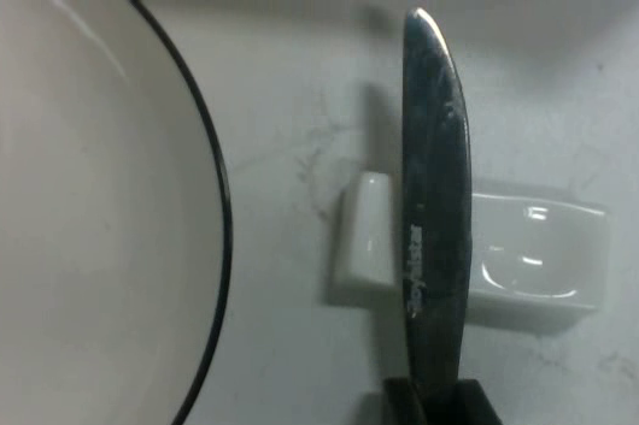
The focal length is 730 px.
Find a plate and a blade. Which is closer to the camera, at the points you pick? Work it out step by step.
Plate: at (78, 213), depth ≈ 20.2 cm
Blade: at (435, 127), depth ≈ 17.6 cm
Compare the depths: 17.6 < 20.2
Answer: blade
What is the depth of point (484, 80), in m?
0.22
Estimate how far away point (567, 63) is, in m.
0.22
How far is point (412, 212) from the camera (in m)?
0.18
